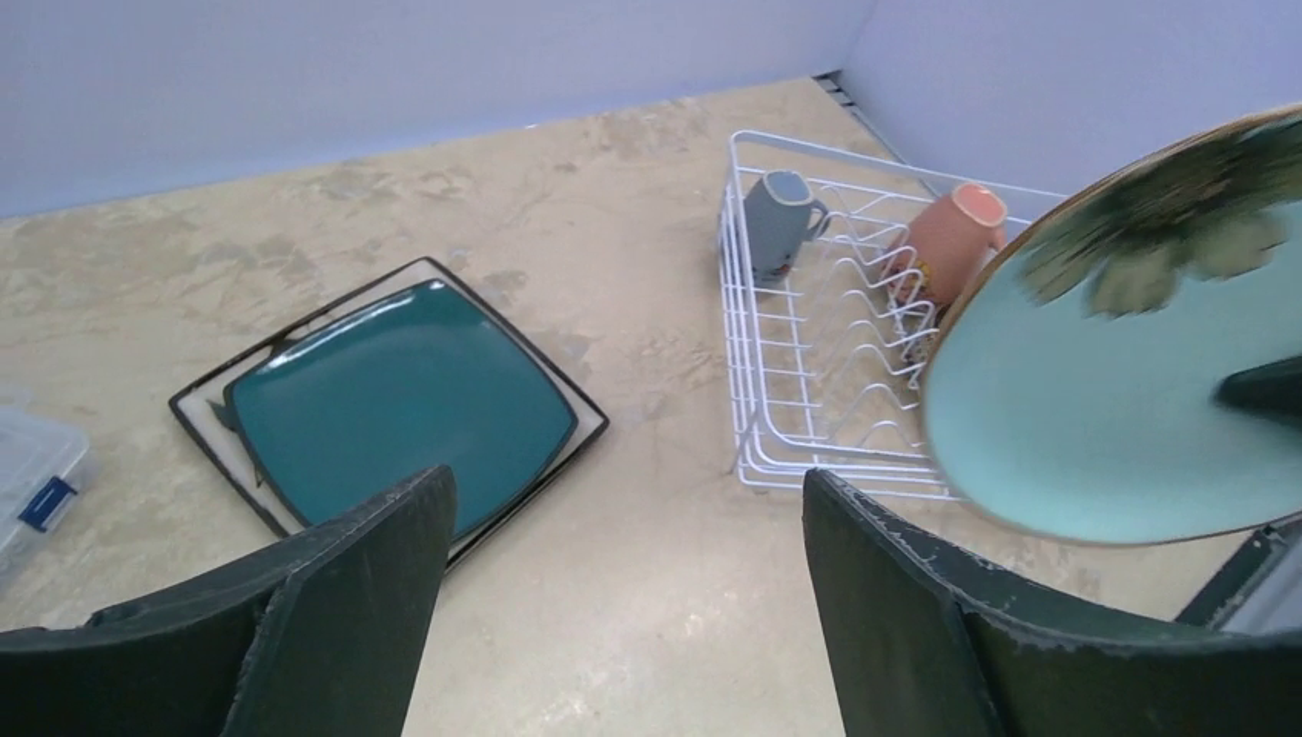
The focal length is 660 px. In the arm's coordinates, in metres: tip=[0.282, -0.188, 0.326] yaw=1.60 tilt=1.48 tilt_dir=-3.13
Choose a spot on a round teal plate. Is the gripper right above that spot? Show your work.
Round teal plate: at (1136, 300)
Where the gripper would land: (533, 715)
Offset right in the image ~ 0.180 m
Offset up in the image ~ 0.092 m
Image right, in the arm's axes = (cos(yaw), sin(yaw)) = (cos(1.60), sin(1.60)) = (-0.029, 1.000)
Image up, in the arm's axes = (-sin(yaw), cos(yaw)) = (-1.000, -0.029)
Move = offset right * image right + offset up * image up = 0.180 * (-0.029, 1.000) + 0.092 * (-1.000, -0.029) = (-0.097, 0.177) m
New position = tip + move = (0.282, -0.188) + (-0.097, 0.177) = (0.185, -0.011) m
Length of the move = sqrt((-0.097)**2 + 0.177**2) = 0.202 m
Lined up (within 0.02 m)? 0.202 >= 0.02, so no
